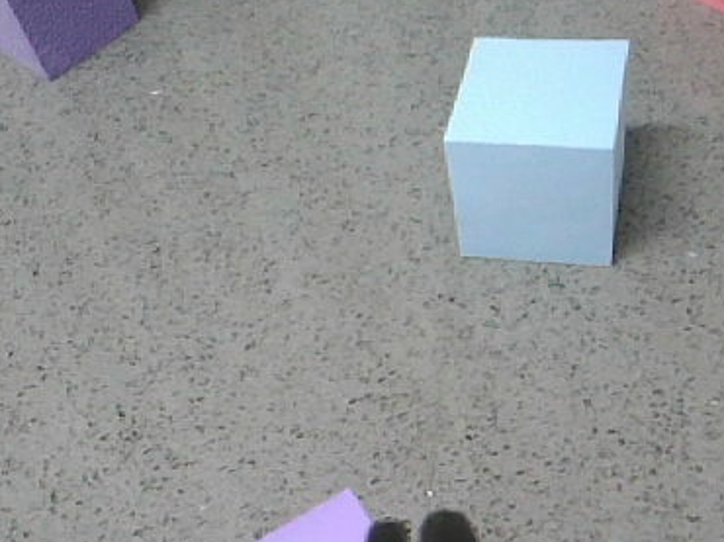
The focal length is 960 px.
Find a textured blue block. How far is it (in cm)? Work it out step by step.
Position in the image: (533, 135)
Edge pixels: (527, 258), (540, 39)
Span in pixels = sqrt((540 - 527)^2 + (258 - 39)^2) = 219 px
Real span ≈ 8.2 cm
Distance = focal length * real span / span in pixels = 960 * 8.2 / 219 = 35.9 cm
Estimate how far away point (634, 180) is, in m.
0.398
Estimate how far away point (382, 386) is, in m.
0.350
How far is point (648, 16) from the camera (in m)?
0.464
